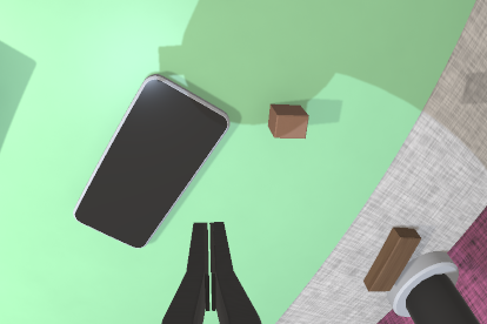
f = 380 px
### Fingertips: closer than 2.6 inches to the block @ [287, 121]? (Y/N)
N

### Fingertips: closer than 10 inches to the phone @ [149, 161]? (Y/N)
Y

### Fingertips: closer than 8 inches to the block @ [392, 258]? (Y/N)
N

